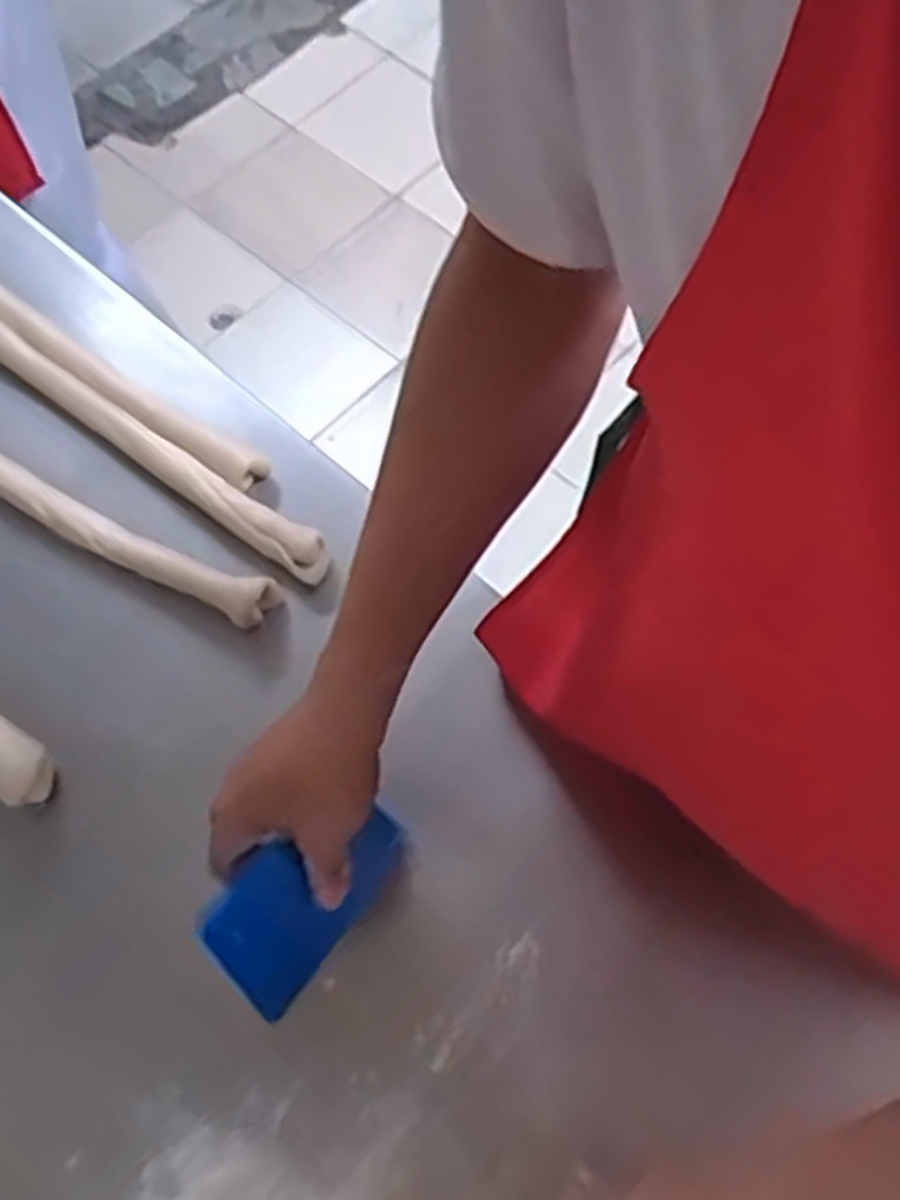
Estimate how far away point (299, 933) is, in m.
0.567
